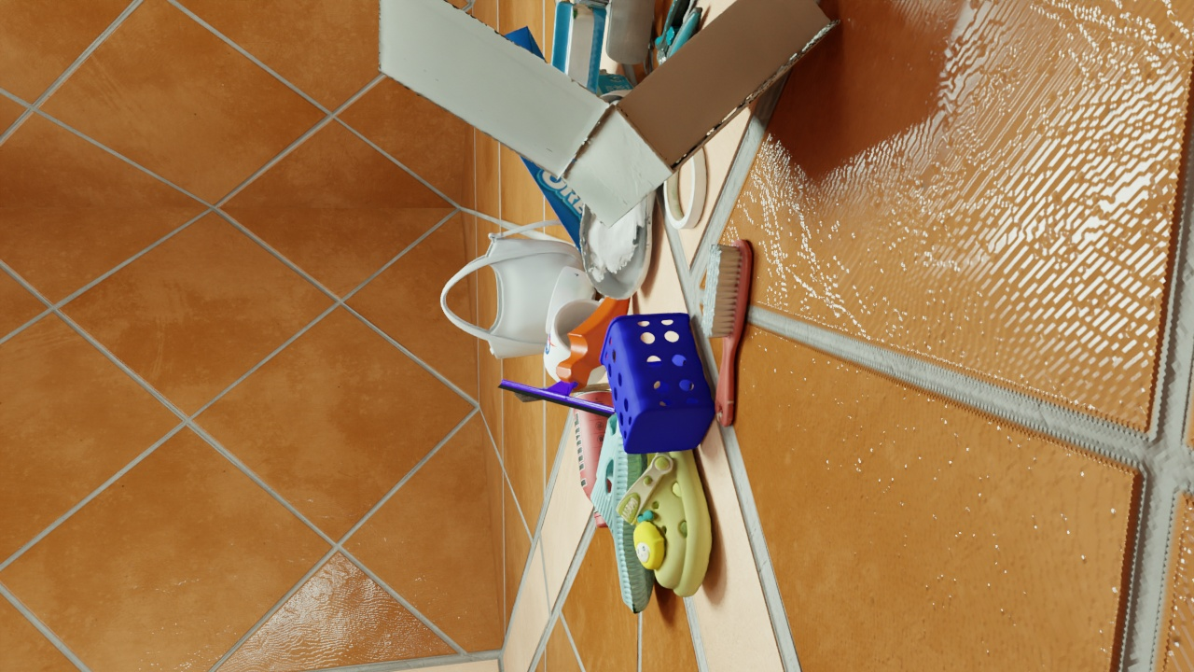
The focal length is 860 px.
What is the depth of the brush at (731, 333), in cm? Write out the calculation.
Edges: (745, 239), (721, 426)
Real size across the view ≈ 16.4 cm
Apparent size = √((745 - 721)² + (426 - 239)²) = 189 px
Depth = focal length · real size / apparent size = 860 · 16.4 / 189 = 74.6 cm
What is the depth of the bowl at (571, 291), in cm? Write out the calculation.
Edges: (545, 327), (595, 290)
Real size across the view ≈ 9.1 cm
Apparent size = √((595 - 545)² + (327 - 290)²) = 62 px
Depth = focal length · real size / apparent size = 860 · 9.1 / 62 = 126.2 cm
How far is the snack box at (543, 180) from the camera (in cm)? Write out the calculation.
Edges: (521, 27), (580, 250)
Real size across the view ≈ 29.4 cm
Apparent size = √((580 - 521)² + (250 - 27)²) = 231 px
Depth = focal length · real size / apparent size = 860 · 29.4 / 231 = 109.5 cm
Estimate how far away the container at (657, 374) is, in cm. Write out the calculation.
Edges: (657, 314), (657, 453)
Real size across the view ≈ 13.7 cm
Apparent size = 453 - 314 = 139 px
Depth = focal length · real size / apparent size = 860 · 13.7 / 139 = 84.8 cm
